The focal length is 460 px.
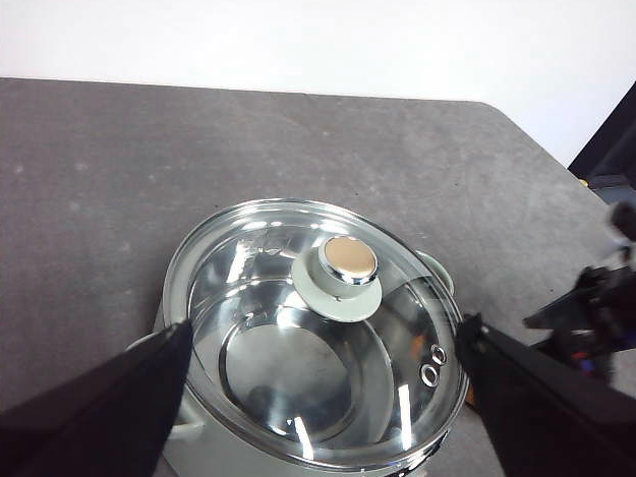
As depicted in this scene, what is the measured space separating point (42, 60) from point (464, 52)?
2.653ft

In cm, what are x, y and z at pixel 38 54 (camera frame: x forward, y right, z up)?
(65.4, -39.0, 25.7)

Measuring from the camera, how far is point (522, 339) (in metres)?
0.602

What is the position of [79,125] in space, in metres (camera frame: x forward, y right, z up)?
(0.634, -0.321, 0.153)

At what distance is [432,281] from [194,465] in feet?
0.803

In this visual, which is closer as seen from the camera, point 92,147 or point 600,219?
point 92,147

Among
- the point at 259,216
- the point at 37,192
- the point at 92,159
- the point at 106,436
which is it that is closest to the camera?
the point at 106,436

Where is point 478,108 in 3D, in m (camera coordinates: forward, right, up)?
(1.141, 0.398, 0.323)

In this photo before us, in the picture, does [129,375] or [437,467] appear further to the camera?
[437,467]

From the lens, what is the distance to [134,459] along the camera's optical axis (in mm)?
99

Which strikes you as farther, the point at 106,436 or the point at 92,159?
the point at 92,159

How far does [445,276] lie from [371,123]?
52.4 centimetres

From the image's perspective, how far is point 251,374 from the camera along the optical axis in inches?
16.96

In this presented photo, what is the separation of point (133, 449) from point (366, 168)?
0.713m

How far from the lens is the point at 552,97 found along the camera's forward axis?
125.7cm

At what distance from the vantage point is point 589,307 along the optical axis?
1.303 feet

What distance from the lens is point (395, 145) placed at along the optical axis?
2.850ft

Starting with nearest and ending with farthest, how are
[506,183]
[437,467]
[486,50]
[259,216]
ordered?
1. [259,216]
2. [437,467]
3. [506,183]
4. [486,50]

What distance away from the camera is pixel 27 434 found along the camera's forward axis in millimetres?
71

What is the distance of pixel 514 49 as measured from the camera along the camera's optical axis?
106.4 centimetres

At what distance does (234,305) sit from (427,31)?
2.446 ft

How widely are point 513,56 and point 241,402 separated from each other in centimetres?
102.7

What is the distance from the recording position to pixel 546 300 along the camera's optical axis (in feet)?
2.222
